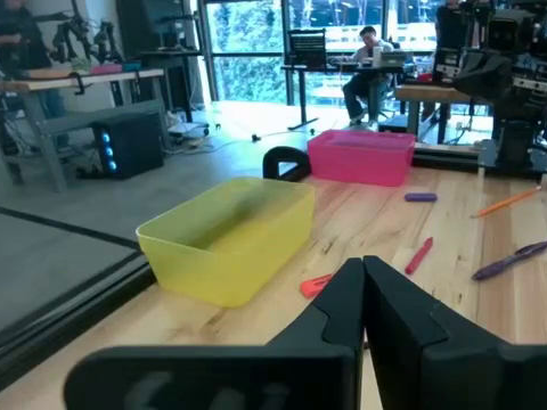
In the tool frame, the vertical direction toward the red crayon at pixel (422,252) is down.
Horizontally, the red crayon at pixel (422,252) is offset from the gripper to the right.
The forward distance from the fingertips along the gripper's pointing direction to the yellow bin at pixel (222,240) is 0.34 m.
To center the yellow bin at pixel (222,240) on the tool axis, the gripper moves 0.14 m left and 0.15 m down.
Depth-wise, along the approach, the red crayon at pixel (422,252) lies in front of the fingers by 0.30 m.
